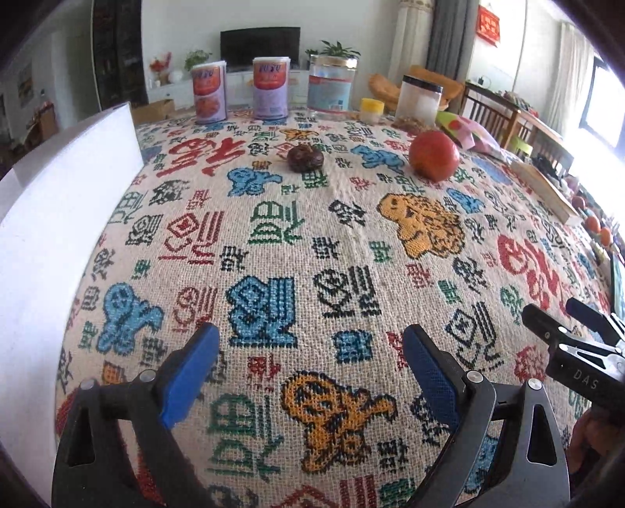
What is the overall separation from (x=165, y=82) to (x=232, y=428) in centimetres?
321.5

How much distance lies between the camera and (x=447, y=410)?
0.061 m

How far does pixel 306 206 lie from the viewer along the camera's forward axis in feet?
0.699

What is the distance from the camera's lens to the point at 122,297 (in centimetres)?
13.7

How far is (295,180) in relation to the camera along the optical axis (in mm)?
241

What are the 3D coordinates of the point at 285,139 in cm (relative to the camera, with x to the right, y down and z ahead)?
(-3.4, -17.2, 31.8)

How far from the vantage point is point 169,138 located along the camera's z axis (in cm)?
33.0

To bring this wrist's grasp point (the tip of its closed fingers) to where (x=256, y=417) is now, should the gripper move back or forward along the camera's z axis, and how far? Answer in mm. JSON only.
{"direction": "back", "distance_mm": 28}

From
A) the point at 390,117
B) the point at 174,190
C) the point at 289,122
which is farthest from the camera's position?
the point at 390,117

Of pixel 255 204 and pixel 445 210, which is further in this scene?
pixel 445 210

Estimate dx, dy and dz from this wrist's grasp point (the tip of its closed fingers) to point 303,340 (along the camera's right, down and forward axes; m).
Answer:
(-0.003, 0.013, 0.003)

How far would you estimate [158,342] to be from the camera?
0.399 ft

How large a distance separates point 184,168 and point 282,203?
0.484 ft

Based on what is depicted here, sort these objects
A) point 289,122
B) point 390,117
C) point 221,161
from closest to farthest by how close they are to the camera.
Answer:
point 221,161 < point 289,122 < point 390,117

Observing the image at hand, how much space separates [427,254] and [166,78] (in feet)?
10.426

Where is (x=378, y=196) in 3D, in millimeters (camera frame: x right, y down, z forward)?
(71, -64, 233)

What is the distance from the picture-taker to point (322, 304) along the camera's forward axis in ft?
0.493

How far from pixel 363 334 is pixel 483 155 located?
521 millimetres

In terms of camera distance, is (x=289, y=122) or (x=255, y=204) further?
(x=289, y=122)

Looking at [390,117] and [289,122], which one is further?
[390,117]

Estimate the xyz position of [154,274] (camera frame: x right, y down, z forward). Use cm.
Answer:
(-11.5, 1.2, 15.3)

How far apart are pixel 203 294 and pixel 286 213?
0.324ft

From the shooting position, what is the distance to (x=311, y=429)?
10.0cm

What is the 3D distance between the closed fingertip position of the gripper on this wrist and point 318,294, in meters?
0.028

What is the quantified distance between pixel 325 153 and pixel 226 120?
0.236 metres

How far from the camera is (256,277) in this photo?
0.525 feet

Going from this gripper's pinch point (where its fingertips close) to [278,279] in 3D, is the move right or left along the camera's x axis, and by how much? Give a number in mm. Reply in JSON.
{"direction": "left", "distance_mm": 20}
